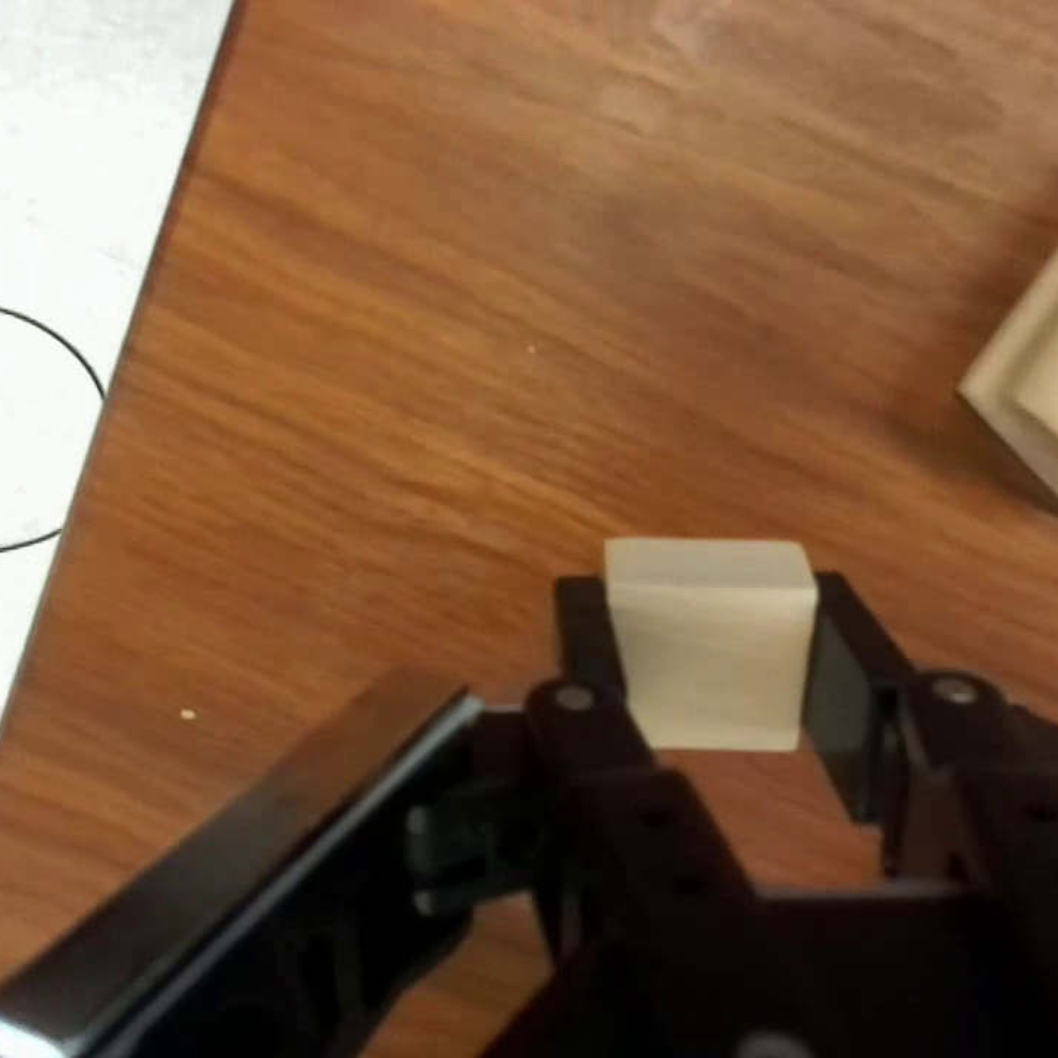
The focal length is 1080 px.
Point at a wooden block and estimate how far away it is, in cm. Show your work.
Pixel: (711, 597)
Edge pixels: (706, 749), (711, 540)
Apparent size = √((711 − 706)² + (749 − 540)²) = 209 px
Real size ≈ 3.2 cm
Depth = focal length × real size ÷ apparent size = 1080 × 3.2 ÷ 209 = 16.5 cm
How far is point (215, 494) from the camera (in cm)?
20.3
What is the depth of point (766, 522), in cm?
19.3
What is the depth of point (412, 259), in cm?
19.2
